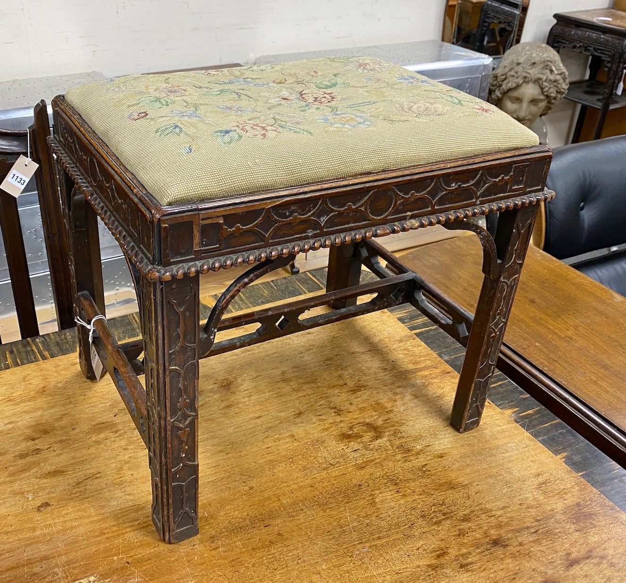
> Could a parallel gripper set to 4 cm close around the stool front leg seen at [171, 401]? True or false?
false
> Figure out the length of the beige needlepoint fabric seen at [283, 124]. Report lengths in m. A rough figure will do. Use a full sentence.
The actual length of the beige needlepoint fabric seen at [283, 124] is close to 0.49 m.
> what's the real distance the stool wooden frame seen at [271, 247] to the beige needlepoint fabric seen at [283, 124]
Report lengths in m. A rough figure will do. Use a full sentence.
Between the stool wooden frame seen at [271, 247] and the beige needlepoint fabric seen at [283, 124], the distance is 0.15 m.
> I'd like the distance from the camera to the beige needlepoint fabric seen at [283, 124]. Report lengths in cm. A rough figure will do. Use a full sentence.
The distance from the camera to the beige needlepoint fabric seen at [283, 124] is 114 cm.
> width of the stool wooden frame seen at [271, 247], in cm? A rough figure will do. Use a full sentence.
The true width of the stool wooden frame seen at [271, 247] is 53 cm.
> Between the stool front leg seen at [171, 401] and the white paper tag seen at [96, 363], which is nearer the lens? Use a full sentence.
Weighing the white paper tag seen at [96, 363] against the stool front leg seen at [171, 401] for camera distance, the nearer is the stool front leg.
